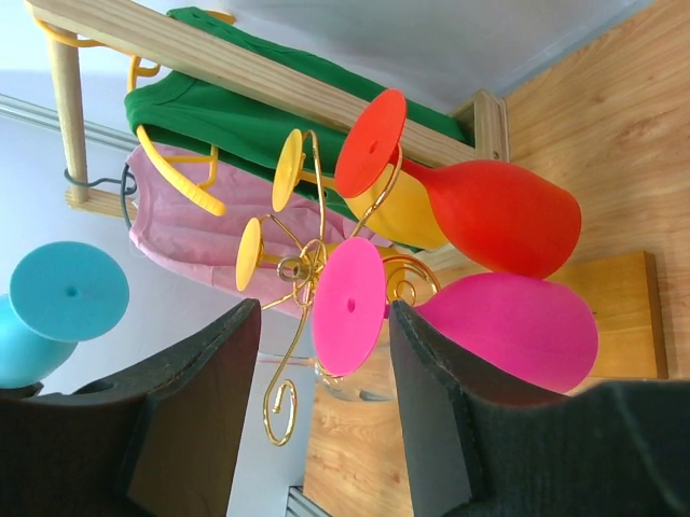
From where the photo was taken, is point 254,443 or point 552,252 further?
point 254,443

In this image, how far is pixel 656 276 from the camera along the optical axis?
0.40 metres

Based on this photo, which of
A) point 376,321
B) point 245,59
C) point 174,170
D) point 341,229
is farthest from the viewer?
point 341,229

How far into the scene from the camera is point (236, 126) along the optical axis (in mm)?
419

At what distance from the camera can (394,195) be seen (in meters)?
0.38

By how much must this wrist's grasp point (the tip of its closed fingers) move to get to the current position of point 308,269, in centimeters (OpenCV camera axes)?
(-2.0, -0.8, 18.5)

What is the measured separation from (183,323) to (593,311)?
0.81 m

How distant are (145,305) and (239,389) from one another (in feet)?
2.94

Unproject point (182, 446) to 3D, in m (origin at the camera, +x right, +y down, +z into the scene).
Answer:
(-0.030, 0.036, 0.078)

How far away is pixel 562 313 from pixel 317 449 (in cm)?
78.6

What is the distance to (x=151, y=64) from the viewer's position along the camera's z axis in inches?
17.10

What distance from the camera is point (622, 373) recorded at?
0.39 m

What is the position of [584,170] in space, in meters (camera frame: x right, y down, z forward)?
(0.290, -0.101, 0.496)

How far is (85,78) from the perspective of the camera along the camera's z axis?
2.504 feet

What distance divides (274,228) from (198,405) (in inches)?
29.82

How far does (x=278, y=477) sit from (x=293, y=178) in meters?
0.88

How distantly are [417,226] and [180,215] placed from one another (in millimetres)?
497

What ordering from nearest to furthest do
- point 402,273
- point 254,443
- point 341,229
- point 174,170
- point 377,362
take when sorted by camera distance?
point 174,170 → point 402,273 → point 377,362 → point 341,229 → point 254,443

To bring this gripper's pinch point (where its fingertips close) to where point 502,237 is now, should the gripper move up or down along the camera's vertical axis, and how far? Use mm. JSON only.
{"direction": "up", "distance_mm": 32}

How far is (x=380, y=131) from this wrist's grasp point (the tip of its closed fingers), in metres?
0.15

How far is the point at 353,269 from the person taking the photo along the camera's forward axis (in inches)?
9.09

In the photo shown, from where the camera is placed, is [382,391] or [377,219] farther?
[382,391]

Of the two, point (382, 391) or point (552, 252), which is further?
point (382, 391)

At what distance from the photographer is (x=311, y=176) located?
1.206ft

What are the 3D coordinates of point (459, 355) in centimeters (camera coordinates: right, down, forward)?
(2.6, 2.3, 9.4)

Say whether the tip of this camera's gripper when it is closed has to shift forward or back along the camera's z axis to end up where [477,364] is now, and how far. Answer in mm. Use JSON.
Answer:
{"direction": "back", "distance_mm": 60}

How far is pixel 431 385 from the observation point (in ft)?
0.28
